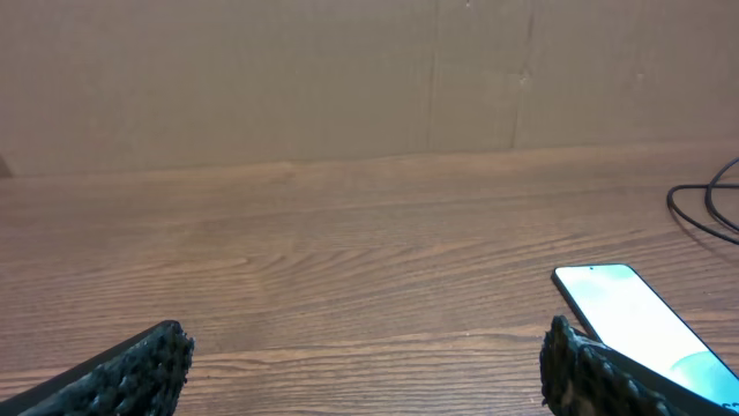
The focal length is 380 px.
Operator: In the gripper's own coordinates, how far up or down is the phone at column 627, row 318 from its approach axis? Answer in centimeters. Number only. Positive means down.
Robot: 14.1
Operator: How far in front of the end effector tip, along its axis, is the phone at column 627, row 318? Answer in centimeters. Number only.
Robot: 16.2
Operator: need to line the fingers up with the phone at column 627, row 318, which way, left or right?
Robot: right
